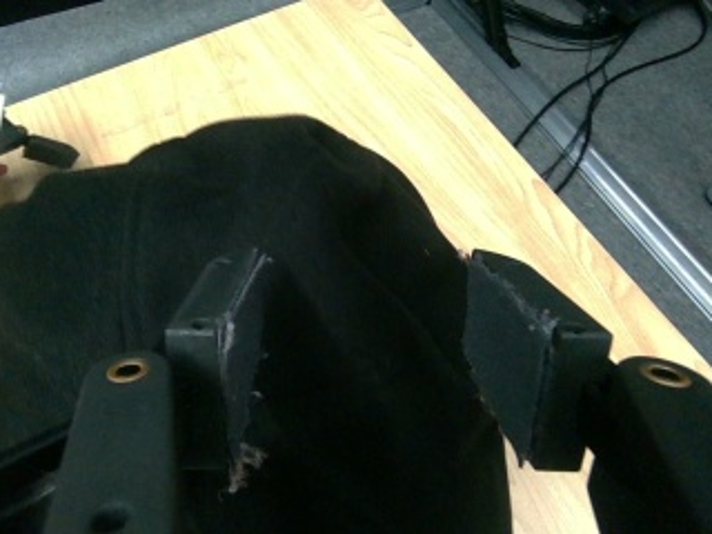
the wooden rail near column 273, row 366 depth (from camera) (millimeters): Can't see any wooden rail
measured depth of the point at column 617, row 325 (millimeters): 408
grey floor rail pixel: column 666, row 243
